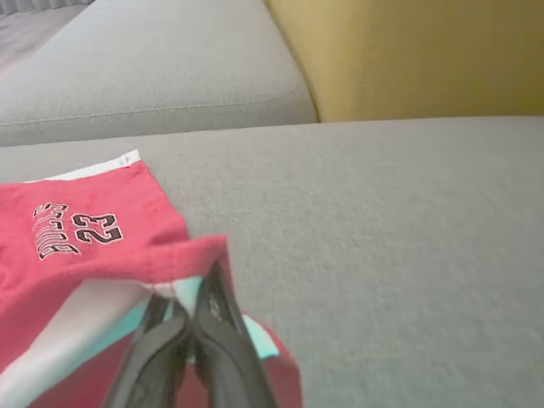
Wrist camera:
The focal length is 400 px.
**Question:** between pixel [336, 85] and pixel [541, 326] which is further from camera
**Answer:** pixel [336, 85]

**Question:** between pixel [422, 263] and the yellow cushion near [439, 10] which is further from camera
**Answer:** yellow cushion near [439, 10]

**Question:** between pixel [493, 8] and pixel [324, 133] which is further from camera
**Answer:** pixel [493, 8]

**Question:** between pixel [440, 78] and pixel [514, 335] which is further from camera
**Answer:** pixel [440, 78]

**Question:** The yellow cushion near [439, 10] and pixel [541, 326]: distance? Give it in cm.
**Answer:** 38

